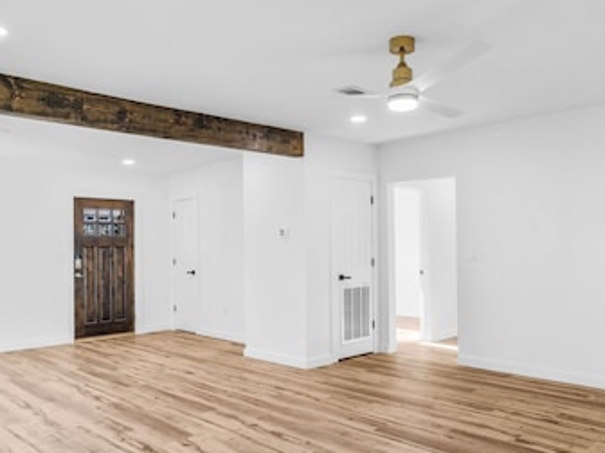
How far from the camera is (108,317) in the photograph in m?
8.44

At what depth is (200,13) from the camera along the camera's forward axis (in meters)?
3.04

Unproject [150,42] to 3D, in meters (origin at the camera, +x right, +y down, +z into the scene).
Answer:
(-0.92, -1.12, 3.45)

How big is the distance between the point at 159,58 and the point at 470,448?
333 centimetres

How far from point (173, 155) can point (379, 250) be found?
3015 mm

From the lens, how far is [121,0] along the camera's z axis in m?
2.90

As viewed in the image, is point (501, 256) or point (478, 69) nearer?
point (478, 69)

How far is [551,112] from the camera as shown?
5245 mm

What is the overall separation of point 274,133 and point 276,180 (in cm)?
76

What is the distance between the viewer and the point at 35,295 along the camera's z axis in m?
7.71

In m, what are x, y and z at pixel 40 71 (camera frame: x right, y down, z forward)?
(-1.83, -1.08, 3.98)

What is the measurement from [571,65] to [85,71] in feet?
11.3

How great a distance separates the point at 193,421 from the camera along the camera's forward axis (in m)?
4.22

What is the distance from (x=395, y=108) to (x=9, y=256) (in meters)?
6.20

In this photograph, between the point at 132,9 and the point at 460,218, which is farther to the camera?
the point at 460,218

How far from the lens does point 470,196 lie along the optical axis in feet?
19.5

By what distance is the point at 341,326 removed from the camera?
6358 millimetres

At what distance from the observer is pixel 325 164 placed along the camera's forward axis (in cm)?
633

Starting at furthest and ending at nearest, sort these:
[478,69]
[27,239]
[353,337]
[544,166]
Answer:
[27,239], [353,337], [544,166], [478,69]

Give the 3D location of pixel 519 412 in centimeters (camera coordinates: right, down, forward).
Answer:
(175, 150, 423)

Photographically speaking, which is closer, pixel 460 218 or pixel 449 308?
pixel 460 218

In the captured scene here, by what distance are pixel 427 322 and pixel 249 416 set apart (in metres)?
3.85

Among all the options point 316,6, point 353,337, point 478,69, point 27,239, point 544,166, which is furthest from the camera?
point 27,239
